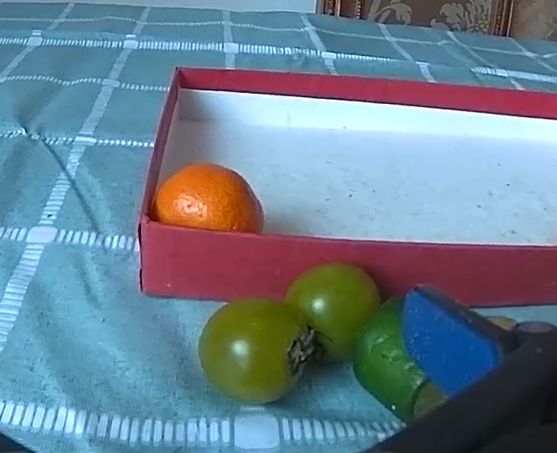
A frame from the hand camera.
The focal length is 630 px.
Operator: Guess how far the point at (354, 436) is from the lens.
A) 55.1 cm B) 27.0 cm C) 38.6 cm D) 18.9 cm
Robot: D) 18.9 cm
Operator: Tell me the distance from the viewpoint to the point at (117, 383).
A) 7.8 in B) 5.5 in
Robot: A) 7.8 in
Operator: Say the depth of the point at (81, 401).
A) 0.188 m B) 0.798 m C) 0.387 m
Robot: A) 0.188 m
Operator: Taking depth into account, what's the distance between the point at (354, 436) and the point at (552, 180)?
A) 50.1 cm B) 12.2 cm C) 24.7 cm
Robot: C) 24.7 cm
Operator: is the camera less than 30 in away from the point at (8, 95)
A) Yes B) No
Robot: A) Yes
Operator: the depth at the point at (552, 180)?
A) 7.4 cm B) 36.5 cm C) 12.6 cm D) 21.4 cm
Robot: B) 36.5 cm
